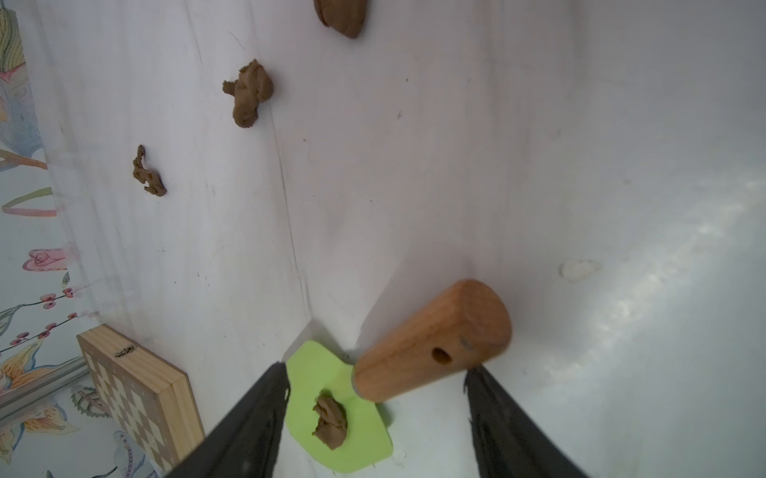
Which gripper-frame move puts the fingers right at the wooden chessboard at pixel (x=145, y=390) in cm?
Left 22.7 cm, down 16.3 cm, forward 10.5 cm.
